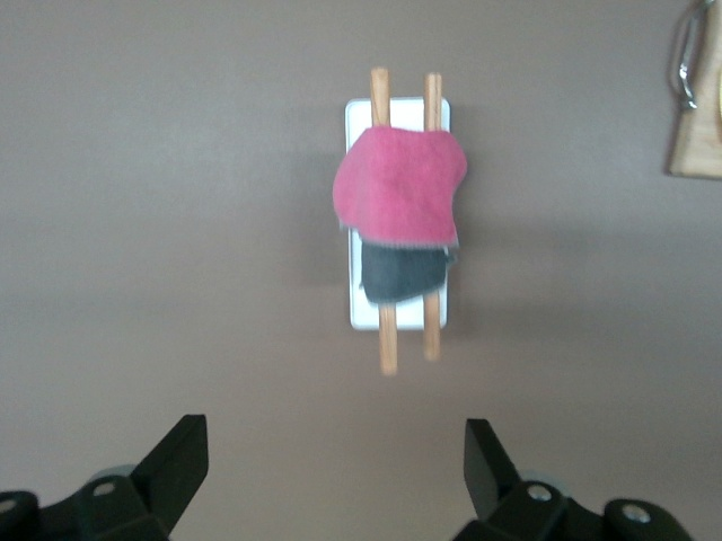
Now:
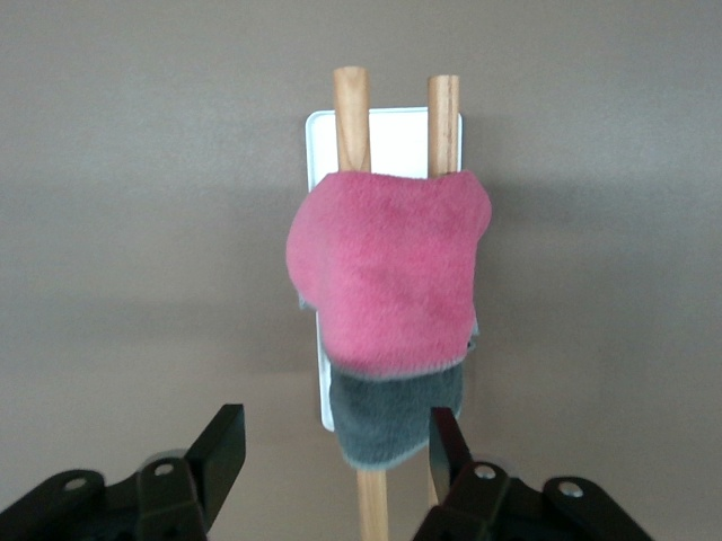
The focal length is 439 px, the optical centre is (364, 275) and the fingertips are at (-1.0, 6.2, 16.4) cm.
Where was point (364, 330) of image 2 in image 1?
[385, 216]
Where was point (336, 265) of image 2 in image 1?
[369, 178]
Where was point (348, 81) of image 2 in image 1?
[378, 75]
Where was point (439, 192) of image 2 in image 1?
[429, 139]
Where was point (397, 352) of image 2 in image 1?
[404, 230]
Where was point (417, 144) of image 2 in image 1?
[418, 120]
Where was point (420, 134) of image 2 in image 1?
[421, 115]
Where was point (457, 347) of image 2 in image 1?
[440, 235]
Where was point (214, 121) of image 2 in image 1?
[283, 108]
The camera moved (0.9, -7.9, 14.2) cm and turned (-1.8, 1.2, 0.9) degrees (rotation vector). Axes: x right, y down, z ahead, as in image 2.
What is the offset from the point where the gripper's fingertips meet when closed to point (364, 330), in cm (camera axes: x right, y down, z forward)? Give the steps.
Match in image 1: (385, 216)
Lens distortion: small
Without the rotation = (385, 216) rotated by (1.8, -1.2, -0.9) degrees = (375, 202)
Disparity in y = 202 - 330 = -128 px
Pixels from centre = 202 - 275 = -73 px
Depth = (focal length · move down - pixels from centre · move ahead) / disparity = (439 · (-7.9) - (-73) · 14.2) / (-128) = (-3468.1 - (-1036.6)) / (-128) = -2431.5 / (-128) = 19.0 cm
Right of the camera = (x - centre x) · depth / focal length = (364 - 364) · 19.0 / 439 = 0.0 cm
Down from the camera = (y - centre y) · depth / focal length = (330 - 275) · 19.0 / 439 = 2.4 cm
From the fingertips = (right, down, depth) - fingertips = (0.0, 2.4, 19.0) - (-1.0, 6.2, 16.4) = (1.0, -3.8, 2.6) cm
Would closing now pinch that exact spot? no
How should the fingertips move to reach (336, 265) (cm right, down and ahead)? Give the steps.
Match in image 1: (369, 178)
Lens distortion: small
Without the rotation = (369, 178) rotated by (1.8, -1.2, -0.9) degrees = (358, 163)
Disparity in y = 163 - 265 = -102 px
Pixels from centre = 163 - 275 = -112 px
Depth = (focal length · move down - pixels from centre · move ahead) / disparity = (439 · (-7.9) - (-112) · 14.2) / (-102) = (-3468.1 - (-1590.4)) / (-102) = -1877.7 / (-102) = 18.4 cm
Right of the camera = (x - centre x) · depth / focal length = (336 - 364) · 18.4 / 439 = -1.2 cm
Down from the camera = (y - centre y) · depth / focal length = (265 - 275) · 18.4 / 439 = -0.4 cm
From the fingertips = (right, down, depth) - fingertips = (-1.2, -0.4, 18.4) - (-1.0, 6.2, 16.4) = (-0.2, -6.6, 2.0) cm
Would closing now pinch that exact spot? no
